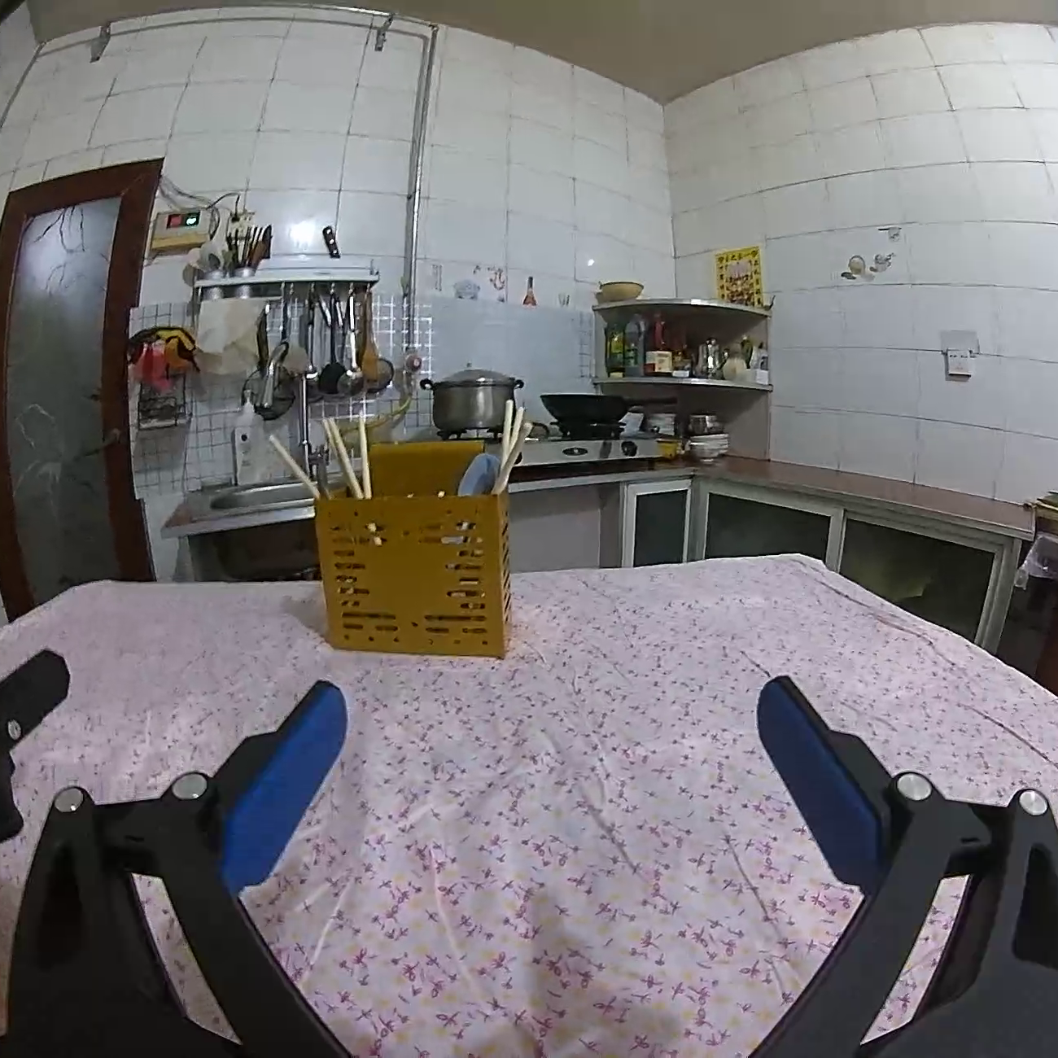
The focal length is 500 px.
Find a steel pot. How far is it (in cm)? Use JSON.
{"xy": [473, 398], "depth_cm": 136.0}
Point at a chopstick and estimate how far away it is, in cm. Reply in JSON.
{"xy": [305, 483], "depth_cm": 36.4}
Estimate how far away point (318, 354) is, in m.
1.351
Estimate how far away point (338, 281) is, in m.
1.316
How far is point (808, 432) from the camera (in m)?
1.810
